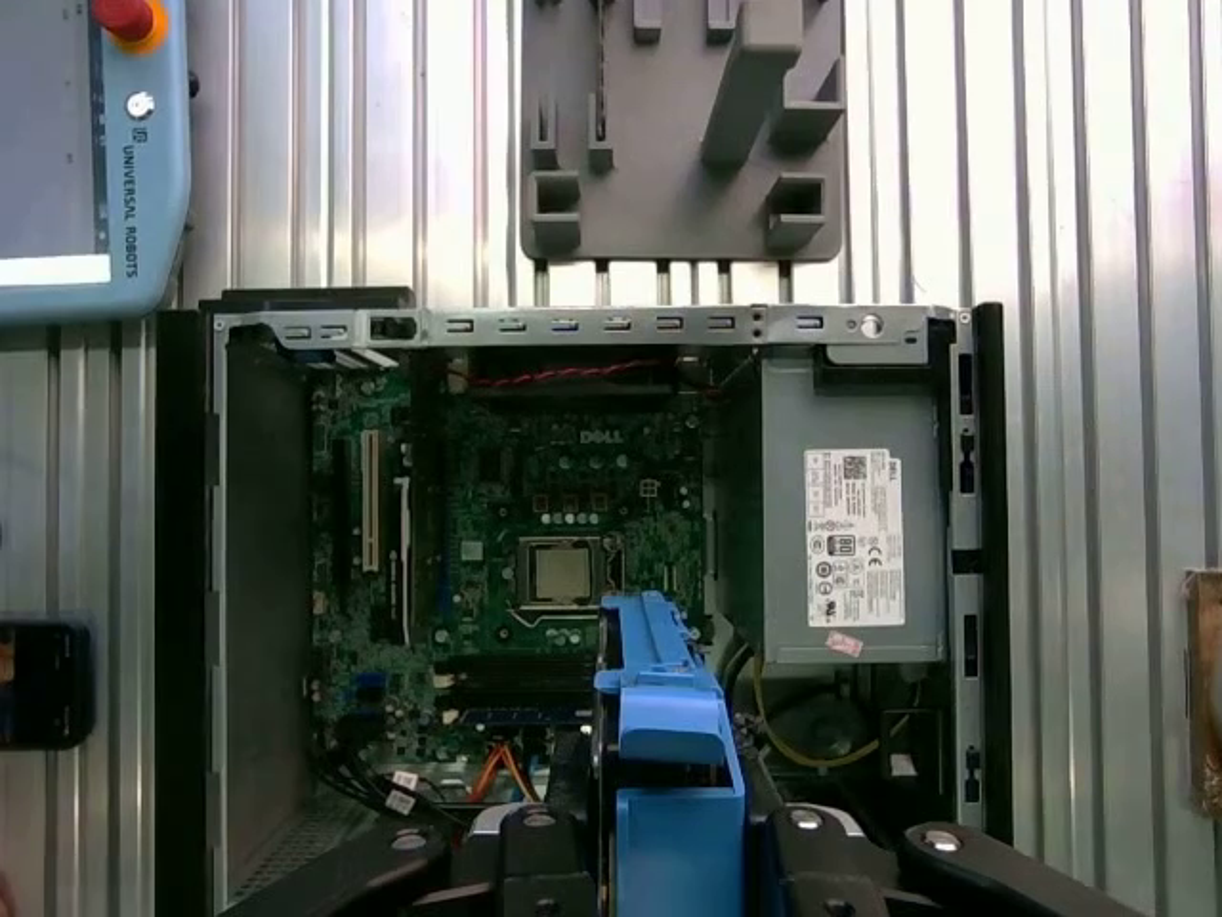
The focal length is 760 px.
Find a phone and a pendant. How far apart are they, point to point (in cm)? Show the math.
Phone: at (44, 682), depth: about 46.6 cm
Pendant: at (86, 153), depth: about 45.6 cm
Gap in the image plane: about 32.8 cm
Depth gap = 46.6 - 45.6 = 1.0 cm
Straight-line distance = sqrt(gap in the image plane^2 + depth gap^2) = sqrt(32.8^2 + 1.0^2) = 32.8 cm
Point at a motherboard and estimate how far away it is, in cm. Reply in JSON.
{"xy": [545, 478], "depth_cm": 46.9}
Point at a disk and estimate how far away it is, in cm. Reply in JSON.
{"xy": [663, 726], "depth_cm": 12.4}
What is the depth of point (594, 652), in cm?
46.6
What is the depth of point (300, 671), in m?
0.448
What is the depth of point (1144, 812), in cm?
48.5
